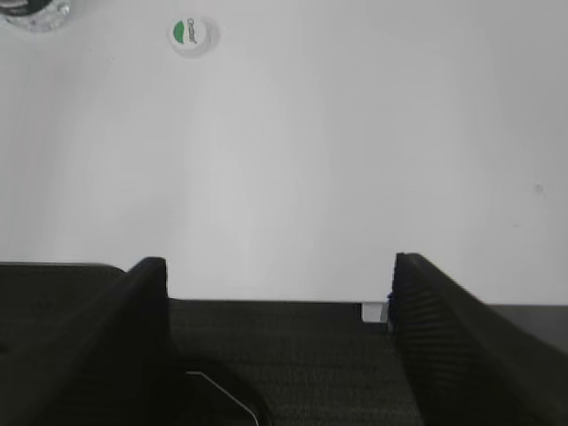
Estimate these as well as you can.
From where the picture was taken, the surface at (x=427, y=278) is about 0.100 meters away.
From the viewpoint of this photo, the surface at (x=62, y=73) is 0.352 meters away.
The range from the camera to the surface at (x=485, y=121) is 0.340 meters.
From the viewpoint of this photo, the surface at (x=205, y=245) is 0.315 meters away.
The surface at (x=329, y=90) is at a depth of 0.348 meters.
